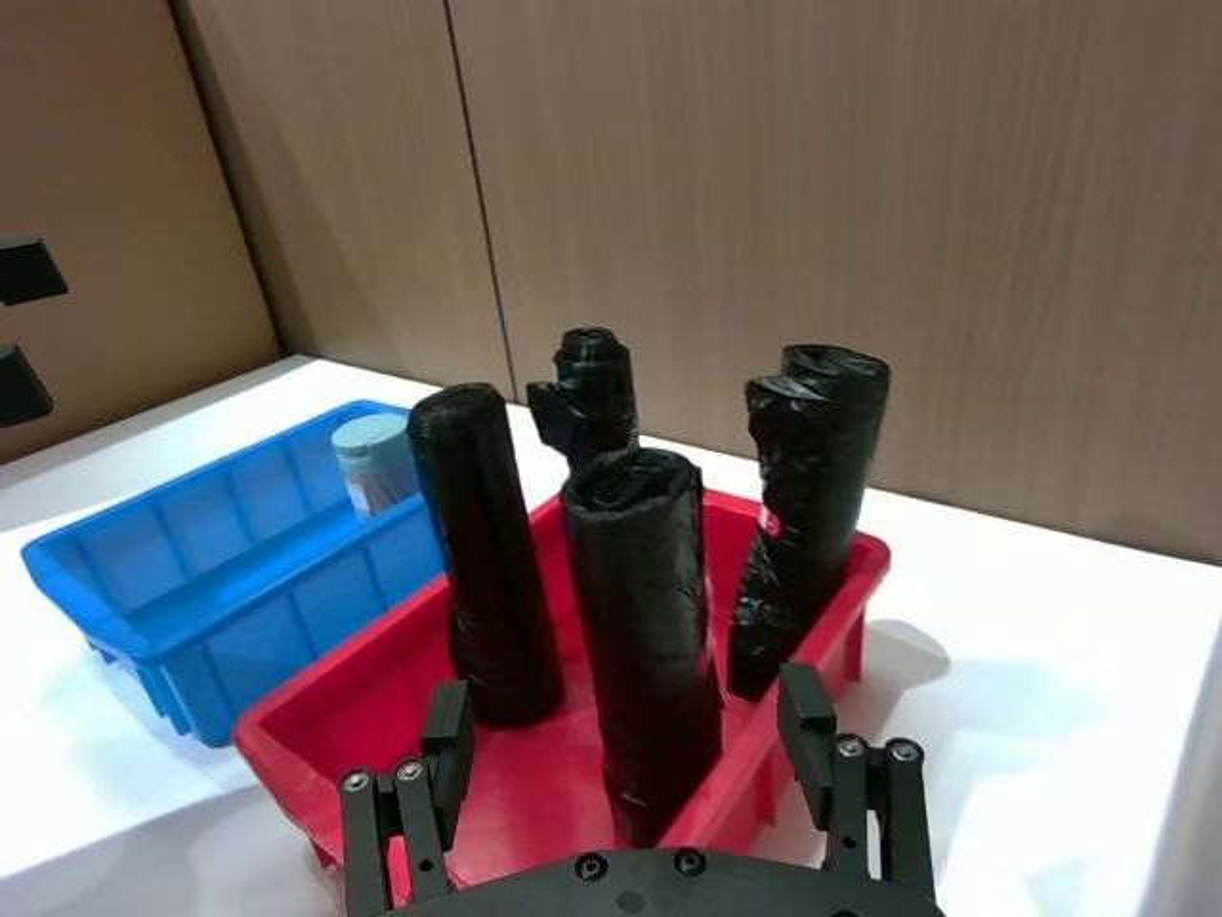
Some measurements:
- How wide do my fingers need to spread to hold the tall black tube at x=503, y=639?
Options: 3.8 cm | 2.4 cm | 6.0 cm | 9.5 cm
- 3.8 cm
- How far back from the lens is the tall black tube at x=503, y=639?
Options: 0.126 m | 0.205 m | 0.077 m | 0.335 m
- 0.335 m
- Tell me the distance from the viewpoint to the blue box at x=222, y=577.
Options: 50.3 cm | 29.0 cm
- 50.3 cm
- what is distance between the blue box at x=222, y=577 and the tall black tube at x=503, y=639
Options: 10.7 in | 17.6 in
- 10.7 in
